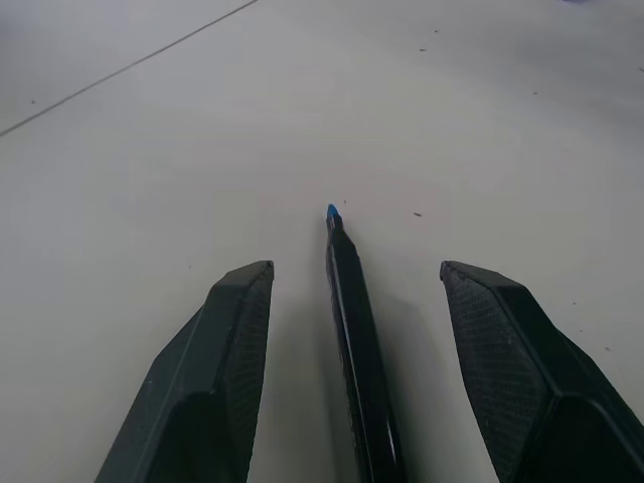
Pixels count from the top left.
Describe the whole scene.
A dark, slender pen or marker with a blue tip lies on a pale, greyish surface, pointing away from the camera. Two dark gripper fingers reach in from the lower edge, one on each side of it. The surface has scattered dark specks and a thin dark line crossing the upper left, and a bit of something purple shows at the top right edge.
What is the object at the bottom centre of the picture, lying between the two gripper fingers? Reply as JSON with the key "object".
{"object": "pen or marker"}
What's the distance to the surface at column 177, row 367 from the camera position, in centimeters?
Its depth is about 6.3 cm.
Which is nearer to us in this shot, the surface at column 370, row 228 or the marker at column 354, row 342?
The closer one is the marker at column 354, row 342.
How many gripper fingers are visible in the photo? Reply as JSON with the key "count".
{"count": 2}
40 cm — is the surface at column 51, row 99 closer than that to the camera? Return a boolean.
true
